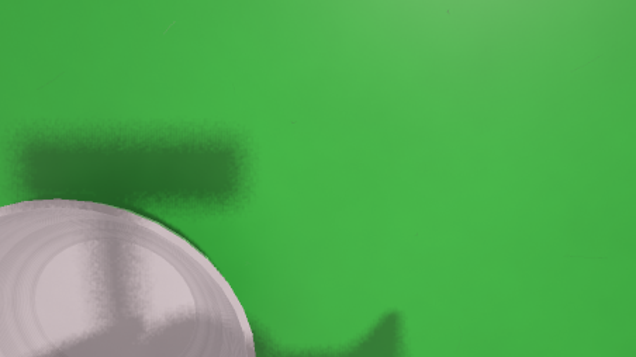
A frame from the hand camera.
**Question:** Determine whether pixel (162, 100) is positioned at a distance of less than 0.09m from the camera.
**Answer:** No

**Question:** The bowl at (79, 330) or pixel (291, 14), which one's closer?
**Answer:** Pixel (291, 14)

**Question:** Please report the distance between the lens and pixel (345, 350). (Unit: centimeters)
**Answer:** 23.8cm

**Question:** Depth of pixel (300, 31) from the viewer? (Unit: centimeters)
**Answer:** 19.5cm

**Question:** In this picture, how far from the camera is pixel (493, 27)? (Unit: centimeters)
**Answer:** 19.4cm

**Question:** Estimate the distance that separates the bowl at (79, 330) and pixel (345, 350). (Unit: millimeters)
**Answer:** 116mm

